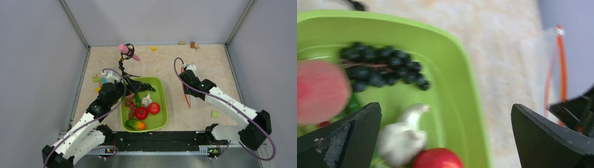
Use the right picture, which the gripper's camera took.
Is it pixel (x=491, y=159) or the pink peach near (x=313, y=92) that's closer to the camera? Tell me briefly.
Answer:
the pink peach near (x=313, y=92)
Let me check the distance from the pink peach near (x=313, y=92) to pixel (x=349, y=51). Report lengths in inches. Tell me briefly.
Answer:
Somewhere around 3.4 in.
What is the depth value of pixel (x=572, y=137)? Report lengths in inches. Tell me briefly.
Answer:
3.5 in or so.
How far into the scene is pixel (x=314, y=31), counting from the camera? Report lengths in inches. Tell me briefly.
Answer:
Maybe 9.8 in.
